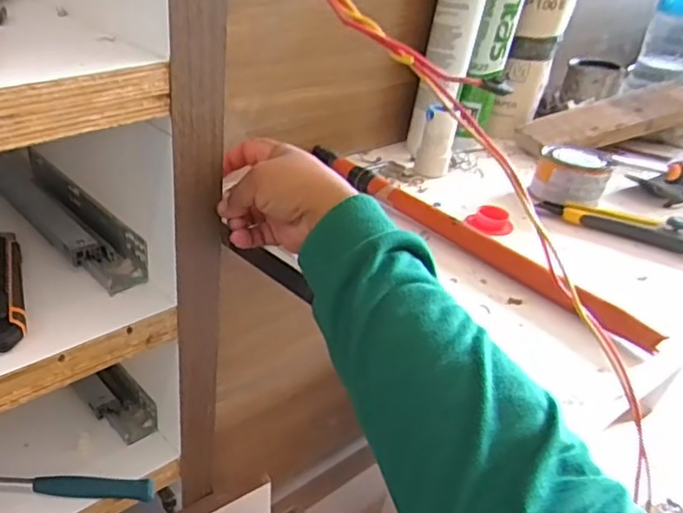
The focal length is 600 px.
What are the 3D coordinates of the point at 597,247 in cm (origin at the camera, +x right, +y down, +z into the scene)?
(22.3, -0.1, 60.9)

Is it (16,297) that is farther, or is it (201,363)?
(201,363)

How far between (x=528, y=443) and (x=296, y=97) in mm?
453

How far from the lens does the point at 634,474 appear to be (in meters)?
0.43

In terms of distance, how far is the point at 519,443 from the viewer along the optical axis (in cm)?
31.8

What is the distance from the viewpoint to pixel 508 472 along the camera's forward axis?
0.30 metres

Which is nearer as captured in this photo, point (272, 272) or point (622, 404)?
point (622, 404)

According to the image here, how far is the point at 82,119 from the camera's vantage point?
401 millimetres

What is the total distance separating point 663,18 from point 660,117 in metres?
0.24

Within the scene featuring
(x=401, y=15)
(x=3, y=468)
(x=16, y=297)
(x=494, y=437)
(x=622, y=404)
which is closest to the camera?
(x=494, y=437)

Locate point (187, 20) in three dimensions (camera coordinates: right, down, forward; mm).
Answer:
(-112, -162, 432)

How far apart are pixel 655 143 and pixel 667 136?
0.03 m

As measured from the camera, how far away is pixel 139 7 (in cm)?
44.1

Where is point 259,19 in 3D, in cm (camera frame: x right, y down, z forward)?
(-8.3, -21.5, 58.5)

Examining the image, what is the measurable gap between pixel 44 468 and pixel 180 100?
431 mm

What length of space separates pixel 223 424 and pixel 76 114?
60.1 centimetres

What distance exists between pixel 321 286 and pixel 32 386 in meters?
0.26

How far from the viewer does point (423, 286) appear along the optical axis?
403mm

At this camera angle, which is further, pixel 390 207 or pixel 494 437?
pixel 390 207

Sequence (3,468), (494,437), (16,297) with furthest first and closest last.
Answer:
(3,468)
(16,297)
(494,437)

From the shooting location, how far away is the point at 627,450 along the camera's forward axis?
43.4 centimetres

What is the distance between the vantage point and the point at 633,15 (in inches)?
41.00

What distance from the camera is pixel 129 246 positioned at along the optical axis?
1.858 ft
